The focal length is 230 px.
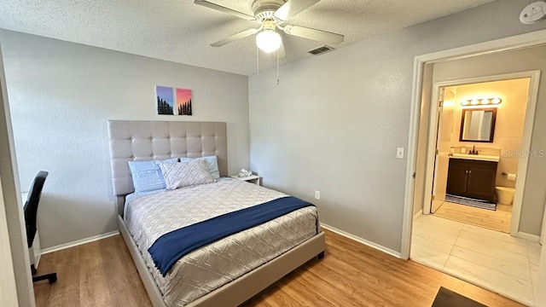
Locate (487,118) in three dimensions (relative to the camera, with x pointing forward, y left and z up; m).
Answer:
(4.22, -4.01, 0.66)

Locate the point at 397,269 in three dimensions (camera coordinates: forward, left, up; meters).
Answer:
(2.28, -1.26, -1.16)

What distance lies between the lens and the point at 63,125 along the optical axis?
2559 mm

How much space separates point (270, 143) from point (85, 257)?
277 cm

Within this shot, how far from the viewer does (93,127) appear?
108 inches

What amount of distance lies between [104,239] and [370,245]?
10.9ft

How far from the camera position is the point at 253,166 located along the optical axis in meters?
4.29

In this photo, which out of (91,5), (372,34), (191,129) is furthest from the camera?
(191,129)

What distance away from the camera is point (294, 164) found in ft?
11.5

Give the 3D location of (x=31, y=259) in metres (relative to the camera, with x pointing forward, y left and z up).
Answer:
(2.14, 2.29, -1.01)

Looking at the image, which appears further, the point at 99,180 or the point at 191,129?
the point at 191,129

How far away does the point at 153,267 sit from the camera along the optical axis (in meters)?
1.69

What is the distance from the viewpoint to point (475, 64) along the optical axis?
9.96ft

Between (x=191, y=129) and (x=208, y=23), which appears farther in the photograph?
(x=191, y=129)

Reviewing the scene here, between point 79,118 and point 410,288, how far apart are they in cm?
388

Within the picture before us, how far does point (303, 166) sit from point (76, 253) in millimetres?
2945

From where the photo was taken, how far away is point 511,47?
5.74 ft

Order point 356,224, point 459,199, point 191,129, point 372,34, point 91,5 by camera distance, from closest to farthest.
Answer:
point 91,5
point 372,34
point 356,224
point 191,129
point 459,199

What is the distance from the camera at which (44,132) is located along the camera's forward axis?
8.07 feet

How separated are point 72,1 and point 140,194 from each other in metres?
1.96

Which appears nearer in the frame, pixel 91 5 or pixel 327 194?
pixel 91 5

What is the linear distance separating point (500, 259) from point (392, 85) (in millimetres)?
2182

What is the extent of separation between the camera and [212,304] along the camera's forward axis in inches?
61.9
